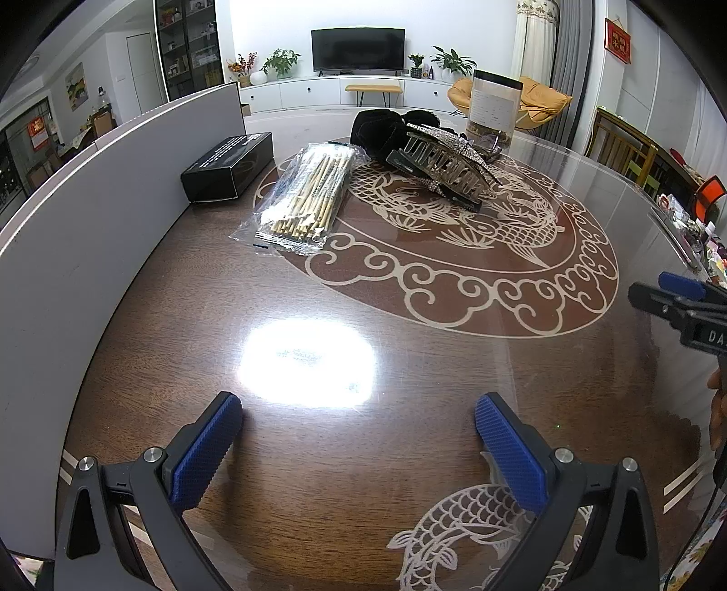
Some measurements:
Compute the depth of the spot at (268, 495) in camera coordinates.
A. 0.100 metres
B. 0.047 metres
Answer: A
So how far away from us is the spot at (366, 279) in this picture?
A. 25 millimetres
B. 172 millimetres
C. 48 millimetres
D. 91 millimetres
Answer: B
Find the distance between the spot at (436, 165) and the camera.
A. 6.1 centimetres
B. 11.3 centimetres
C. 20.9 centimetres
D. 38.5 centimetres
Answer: C
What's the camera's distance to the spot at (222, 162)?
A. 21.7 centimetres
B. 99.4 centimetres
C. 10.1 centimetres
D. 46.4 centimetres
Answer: A
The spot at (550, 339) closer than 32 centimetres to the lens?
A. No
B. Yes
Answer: B
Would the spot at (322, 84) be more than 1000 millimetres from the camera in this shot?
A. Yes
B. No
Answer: A
